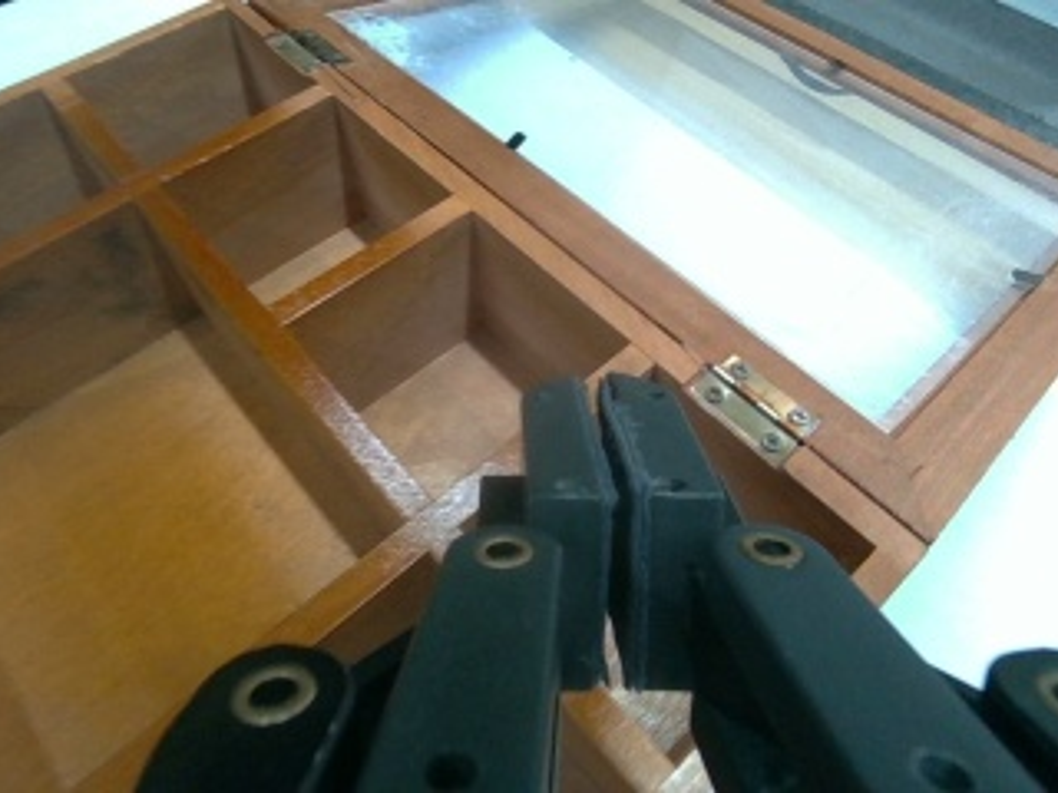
- So how long's the brass hinge at 748,404 in cm? Use a full sentence.
- Taking its longest dimension, the brass hinge at 748,404 measures about 2.4 cm.
- Next, the distance between the wooden box at 216,285 and the brass hinge at 748,404. I need it in cm. Use a full sentence.
- The distance separating the wooden box at 216,285 and the brass hinge at 748,404 is roughly 12.4 cm.
